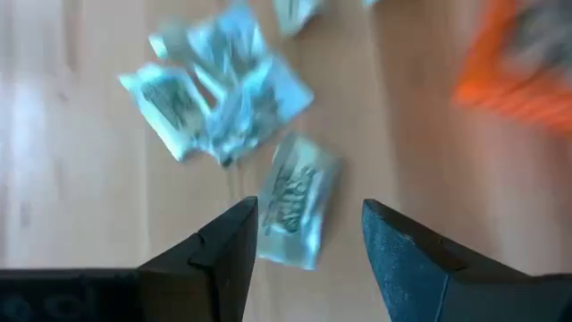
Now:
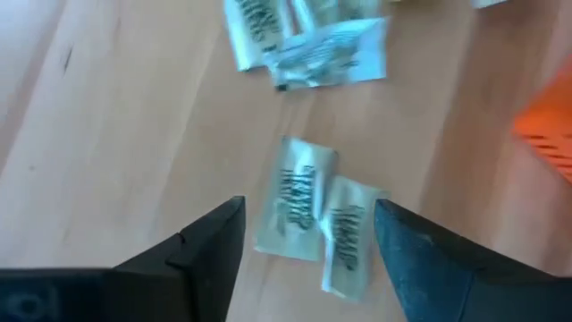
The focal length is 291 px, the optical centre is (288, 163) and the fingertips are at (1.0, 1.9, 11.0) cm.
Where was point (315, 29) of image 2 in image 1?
[227, 95]
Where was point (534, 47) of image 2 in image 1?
[440, 17]
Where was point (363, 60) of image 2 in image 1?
[285, 96]
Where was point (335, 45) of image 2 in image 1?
[251, 98]
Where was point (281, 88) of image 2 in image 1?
[225, 163]
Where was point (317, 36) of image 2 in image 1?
[232, 100]
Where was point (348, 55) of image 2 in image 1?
[269, 100]
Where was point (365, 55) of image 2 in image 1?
[284, 91]
